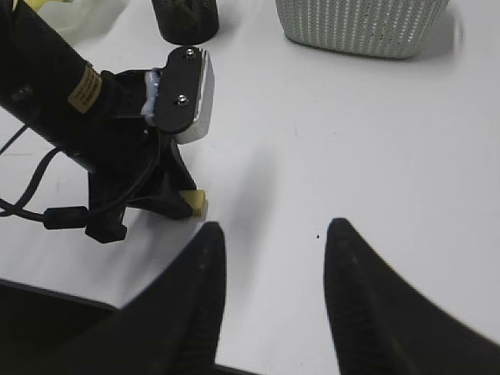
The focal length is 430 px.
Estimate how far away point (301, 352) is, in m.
0.31
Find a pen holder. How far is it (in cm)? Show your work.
Position in the image: (182, 4)
Edges: (154, 10), (215, 2)
Apparent span = √((215 − 154)² + (10 − 2)²) = 62 px
True span ≈ 7.2 cm
Depth = focal length × true span / apparent span = 430 × 7.2 / 62 = 49.9 cm
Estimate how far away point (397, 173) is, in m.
0.41
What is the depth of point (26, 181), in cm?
40.5
